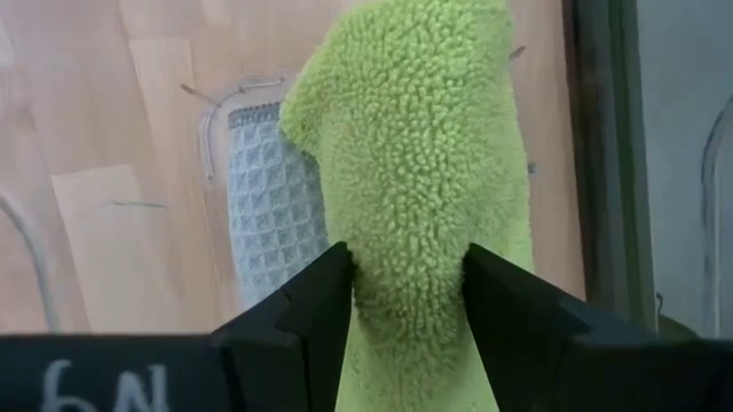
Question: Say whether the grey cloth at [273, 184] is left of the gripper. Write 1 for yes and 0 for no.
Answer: 1

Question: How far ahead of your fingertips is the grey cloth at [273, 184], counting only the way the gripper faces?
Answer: approximately 1.8in

